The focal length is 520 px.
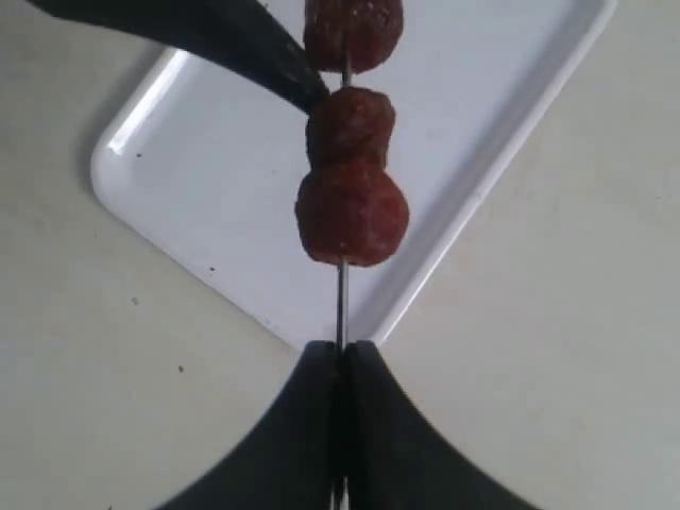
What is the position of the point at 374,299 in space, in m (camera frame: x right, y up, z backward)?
(0.019, -0.034, -0.274)

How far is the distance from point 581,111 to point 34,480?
1.172 ft

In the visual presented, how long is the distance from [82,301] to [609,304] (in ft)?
0.927

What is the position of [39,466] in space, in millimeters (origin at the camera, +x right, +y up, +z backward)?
(-163, -127, -288)

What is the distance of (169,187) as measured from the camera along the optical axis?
30.4 cm

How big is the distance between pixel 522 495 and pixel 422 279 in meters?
0.113

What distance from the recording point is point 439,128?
0.960 ft

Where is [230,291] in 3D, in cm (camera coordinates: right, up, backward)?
(-5.9, -3.1, -28.7)

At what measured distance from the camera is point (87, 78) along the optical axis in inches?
12.77

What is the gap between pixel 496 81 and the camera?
0.294 m

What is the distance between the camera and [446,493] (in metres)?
0.064

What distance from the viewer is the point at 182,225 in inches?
11.73

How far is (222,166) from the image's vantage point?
0.990 feet

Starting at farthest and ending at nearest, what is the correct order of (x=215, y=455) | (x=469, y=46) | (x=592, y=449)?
(x=469, y=46)
(x=215, y=455)
(x=592, y=449)

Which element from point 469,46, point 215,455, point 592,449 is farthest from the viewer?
point 469,46

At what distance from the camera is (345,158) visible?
4.17 inches

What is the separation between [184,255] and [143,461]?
11.1cm

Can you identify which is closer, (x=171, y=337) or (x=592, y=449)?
(x=592, y=449)

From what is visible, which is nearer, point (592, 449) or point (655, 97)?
point (592, 449)

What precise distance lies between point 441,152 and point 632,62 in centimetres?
11.3

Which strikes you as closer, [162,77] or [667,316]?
[667,316]

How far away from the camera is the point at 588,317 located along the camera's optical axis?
264 mm

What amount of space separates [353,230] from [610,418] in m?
0.221
